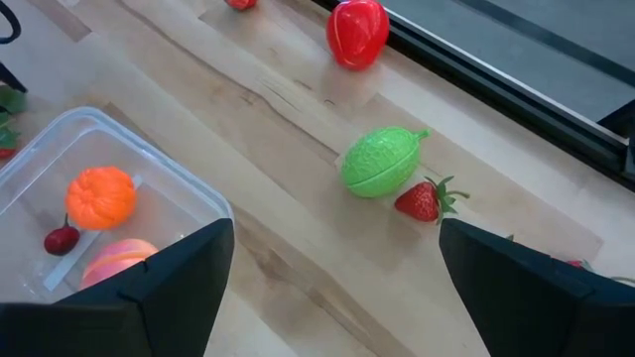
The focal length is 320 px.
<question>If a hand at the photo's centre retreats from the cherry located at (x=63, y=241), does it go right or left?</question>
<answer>right</answer>
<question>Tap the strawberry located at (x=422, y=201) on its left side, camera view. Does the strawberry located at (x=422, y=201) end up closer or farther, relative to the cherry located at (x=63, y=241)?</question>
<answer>farther</answer>
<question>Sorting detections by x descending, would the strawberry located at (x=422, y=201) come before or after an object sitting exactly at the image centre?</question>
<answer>before</answer>
